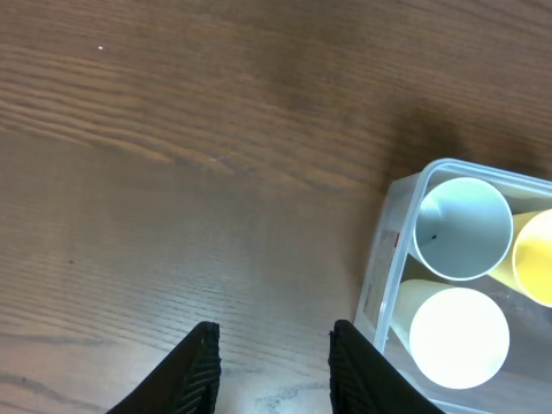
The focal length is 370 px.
I want to know how far pixel (x=208, y=81) is from the camera. 35.7 cm.
I want to know how far pixel (x=137, y=328) is from the camera. 35.7 cm.
I want to know how far pixel (x=221, y=335) is from the camera. 36.2 cm.
I want to know how far pixel (x=280, y=100) is from the camera. 36.1 cm.
I want to know how far pixel (x=202, y=182) is from the camera. 35.8 cm.
I want to know how far pixel (x=324, y=247) is from the camera. 36.7 cm.
Length of the straight line joining pixel (x=221, y=335) and pixel (x=544, y=32)? 43.9 cm.
